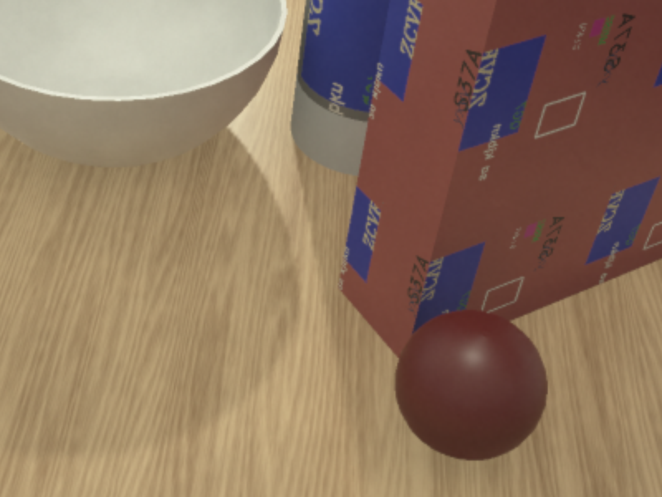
Question: For this image, is the bowl at pixel (111, 35) less than 150 cm away from the camera? Write 1 for yes and 0 for no.
Answer: 1

Question: The ball at pixel (470, 385) is how far from the camera?
Answer: 47.6 cm from the camera.

Question: The spot at pixel (467, 408) — depth?
Answer: Its depth is about 47.7 cm.

Question: Work out how far the spot at pixel (507, 226) is from the ball at pixel (470, 385).
Answer: Just about 8.7 cm.

Question: Determine whether the spot at pixel (474, 2) or the spot at pixel (369, 312) is closer to the camera.
Answer: It's the spot at pixel (474, 2).

Question: Depth of the spot at pixel (432, 178) from the viewer?
Answer: The camera is 48.7 cm from the spot at pixel (432, 178).

Question: depth of the spot at pixel (507, 226)
Answer: 52.6 cm.

